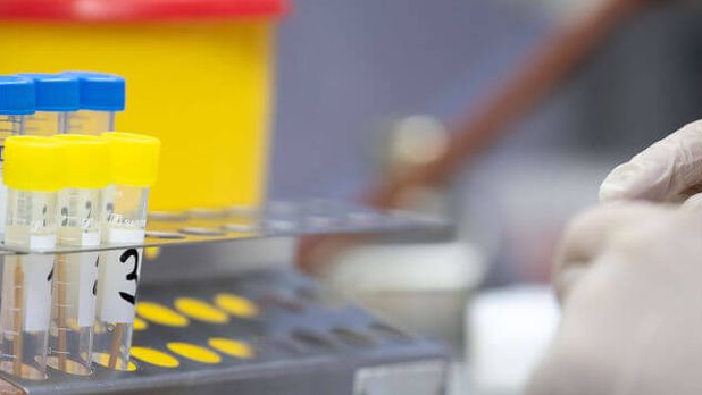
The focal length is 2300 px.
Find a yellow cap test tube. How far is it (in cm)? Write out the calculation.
Location: (31, 252)
Edges: (22, 377), (35, 139)
Size in the image = √((35 - 22)² + (377 - 139)²) = 238 px
Actual size ≈ 9.1 cm
Distance = focal length × actual size / size in the image = 2300 × 9.1 / 238 = 87.9 cm
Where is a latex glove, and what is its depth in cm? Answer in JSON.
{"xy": [665, 353], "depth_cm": 75.6}
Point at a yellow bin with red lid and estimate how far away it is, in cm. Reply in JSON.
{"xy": [134, 40], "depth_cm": 104.2}
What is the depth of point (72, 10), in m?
1.027
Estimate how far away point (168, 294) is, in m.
1.024
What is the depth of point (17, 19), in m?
1.036
